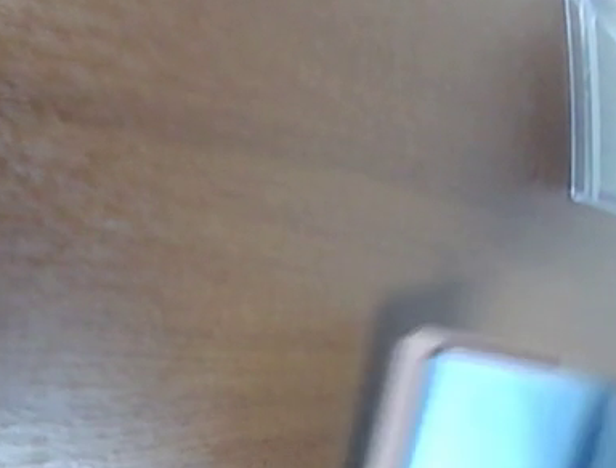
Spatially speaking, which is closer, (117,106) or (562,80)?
(117,106)

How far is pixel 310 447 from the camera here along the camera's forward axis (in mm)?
176

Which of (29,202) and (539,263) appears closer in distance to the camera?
(29,202)

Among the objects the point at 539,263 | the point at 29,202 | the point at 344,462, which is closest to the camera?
the point at 29,202

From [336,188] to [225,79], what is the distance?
4.4cm

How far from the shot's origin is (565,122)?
11.61 inches

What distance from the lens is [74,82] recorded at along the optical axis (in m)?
0.12

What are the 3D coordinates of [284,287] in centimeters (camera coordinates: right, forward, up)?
(-0.6, 16.6, -1.3)

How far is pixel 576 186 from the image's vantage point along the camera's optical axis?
11.97 inches

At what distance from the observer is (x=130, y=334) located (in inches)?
5.32

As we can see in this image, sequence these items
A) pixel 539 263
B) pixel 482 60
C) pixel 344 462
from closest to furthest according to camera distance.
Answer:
pixel 344 462 < pixel 482 60 < pixel 539 263

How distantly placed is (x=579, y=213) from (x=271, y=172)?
0.21 m

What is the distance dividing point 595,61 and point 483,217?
0.478ft

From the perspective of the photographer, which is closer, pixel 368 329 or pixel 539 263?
pixel 368 329

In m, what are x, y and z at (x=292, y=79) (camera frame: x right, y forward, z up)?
(-0.003, 0.166, 0.039)

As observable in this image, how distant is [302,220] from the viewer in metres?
0.17

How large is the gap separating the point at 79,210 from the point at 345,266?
8.0 centimetres

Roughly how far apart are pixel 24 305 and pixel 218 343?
4.8cm

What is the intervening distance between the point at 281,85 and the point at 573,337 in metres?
0.22

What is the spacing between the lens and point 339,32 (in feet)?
0.59

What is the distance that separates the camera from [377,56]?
191mm

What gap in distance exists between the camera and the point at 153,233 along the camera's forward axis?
13.8cm

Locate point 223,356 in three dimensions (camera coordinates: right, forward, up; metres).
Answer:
(-0.019, 0.153, -0.028)
